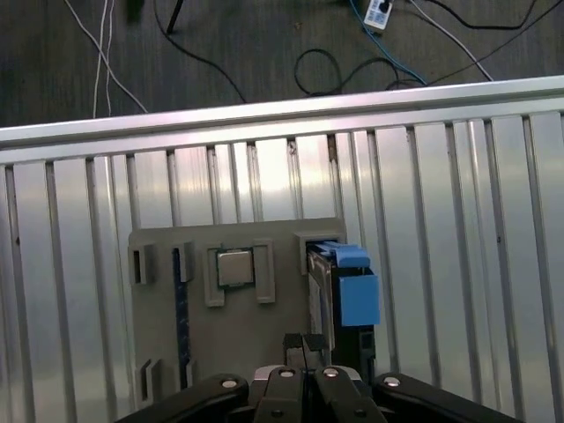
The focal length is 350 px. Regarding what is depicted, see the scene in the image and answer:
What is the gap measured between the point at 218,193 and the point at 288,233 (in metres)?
0.081

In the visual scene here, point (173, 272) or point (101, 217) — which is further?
point (101, 217)

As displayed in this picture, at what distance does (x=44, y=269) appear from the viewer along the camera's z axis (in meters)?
0.341

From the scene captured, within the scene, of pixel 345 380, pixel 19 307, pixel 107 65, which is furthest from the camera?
pixel 107 65

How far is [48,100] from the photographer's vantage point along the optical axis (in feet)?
3.906

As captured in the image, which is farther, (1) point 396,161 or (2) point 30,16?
(2) point 30,16

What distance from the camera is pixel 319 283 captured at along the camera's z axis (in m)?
0.231

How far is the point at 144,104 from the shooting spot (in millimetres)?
1192

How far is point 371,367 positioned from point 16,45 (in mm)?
1542

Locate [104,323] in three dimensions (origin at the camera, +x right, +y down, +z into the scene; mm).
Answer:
(-173, 107, 342)

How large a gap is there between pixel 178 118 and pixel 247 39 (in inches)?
39.27

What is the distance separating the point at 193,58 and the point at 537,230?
115.5cm

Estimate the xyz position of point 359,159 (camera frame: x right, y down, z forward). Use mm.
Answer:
(80, -55, 348)

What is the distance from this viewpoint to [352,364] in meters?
0.188

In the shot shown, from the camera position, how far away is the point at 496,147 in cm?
35.1

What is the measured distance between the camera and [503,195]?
350 millimetres

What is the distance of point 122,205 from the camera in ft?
1.128
